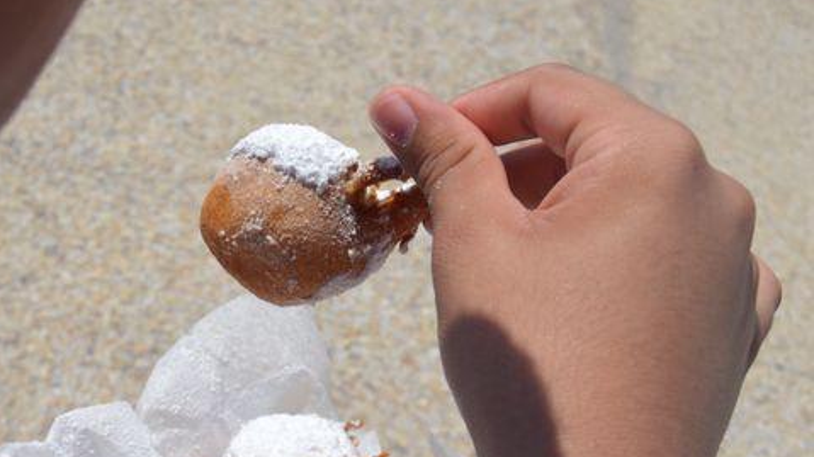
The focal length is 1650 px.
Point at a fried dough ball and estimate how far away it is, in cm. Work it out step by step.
Pixel: (305, 214)
Edges: (201, 214), (427, 213)
Size in the image = sqrt((427 - 201)^2 + (214 - 213)^2) = 226 px
Physical size ≈ 5.6 cm
Depth = focal length * physical size / size in the image = 1650 * 5.6 / 226 = 40.9 cm
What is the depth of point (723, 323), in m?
0.369
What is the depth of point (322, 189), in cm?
40.5
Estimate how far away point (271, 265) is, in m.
0.407
